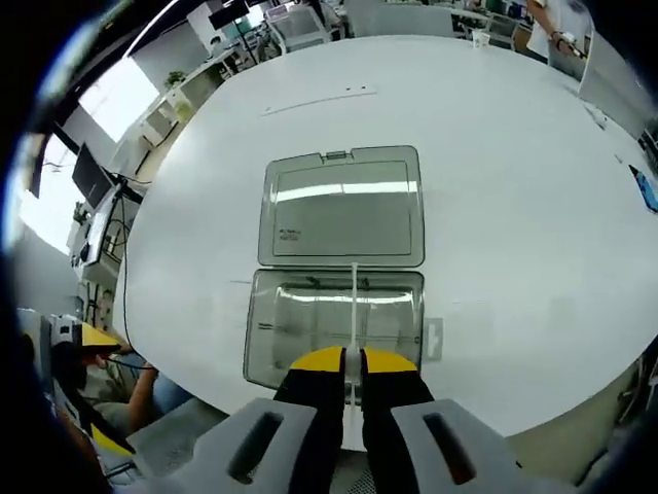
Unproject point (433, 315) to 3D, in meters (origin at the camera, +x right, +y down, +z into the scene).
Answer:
(0.089, 0.065, 0.200)

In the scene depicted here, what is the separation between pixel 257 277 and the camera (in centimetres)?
20.4

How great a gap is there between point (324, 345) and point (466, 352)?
0.486ft

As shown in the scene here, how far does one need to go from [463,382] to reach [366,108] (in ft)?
1.443

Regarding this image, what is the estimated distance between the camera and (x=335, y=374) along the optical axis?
0.254 ft

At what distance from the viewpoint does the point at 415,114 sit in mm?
308

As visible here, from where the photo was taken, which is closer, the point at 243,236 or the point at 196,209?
the point at 243,236

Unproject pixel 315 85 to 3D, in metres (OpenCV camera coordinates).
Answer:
(-0.076, -0.411, 0.422)

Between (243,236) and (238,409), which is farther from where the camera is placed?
(243,236)

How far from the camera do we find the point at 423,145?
0.278 metres

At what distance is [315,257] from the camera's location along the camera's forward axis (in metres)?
0.208

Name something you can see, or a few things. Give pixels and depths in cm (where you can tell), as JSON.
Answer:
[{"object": "open box", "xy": [334, 329], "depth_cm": 21.4}, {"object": "divider", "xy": [354, 309]}, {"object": "table", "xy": [514, 206], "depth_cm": 21.6}]

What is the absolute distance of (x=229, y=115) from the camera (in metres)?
0.479

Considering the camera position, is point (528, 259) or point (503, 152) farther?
point (503, 152)

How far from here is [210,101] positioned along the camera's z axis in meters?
0.635

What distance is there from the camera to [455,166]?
25.5 cm

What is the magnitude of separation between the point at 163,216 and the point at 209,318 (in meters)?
0.323

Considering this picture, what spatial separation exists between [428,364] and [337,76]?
617mm
